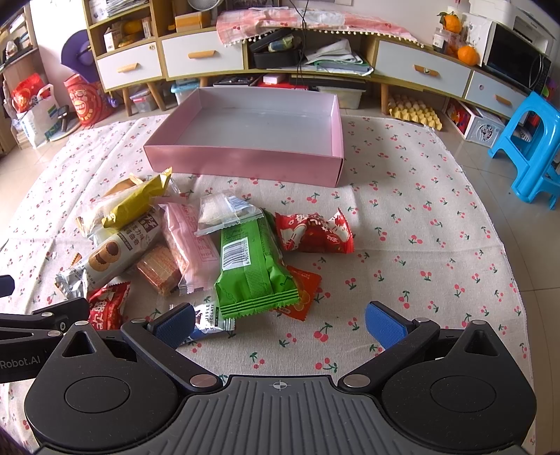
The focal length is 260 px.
(1) Need the closer of the pink box at (x=245, y=140) and the green packet at (x=250, y=270) to the camera.
Solution: green packet
(2) pixel (x=487, y=138) vs pixel (x=62, y=164), which is further away
Solution: pixel (x=487, y=138)
(3) How long would a straight line from the pink box at (x=245, y=140) to the green packet at (x=250, y=270) be? (Unit: metres) Just the number.
Solution: 0.256
(4) What's the distance from my viewpoint to pixel (x=391, y=329)? (Unit: metres) Just the number.
Solution: 0.100
(5) Pixel (x=417, y=244) is it farther from camera than pixel (x=307, y=81)? Reply YES or NO.
Solution: NO
(6) What depth would a depth sensor at the camera report for pixel (x=480, y=126)? (Unit: metres) Just the number.
Solution: 0.926
(7) Between pixel (x=62, y=164) and pixel (x=480, y=126), what's the distance? (Unit: metres) Just the number.
Solution: 1.587
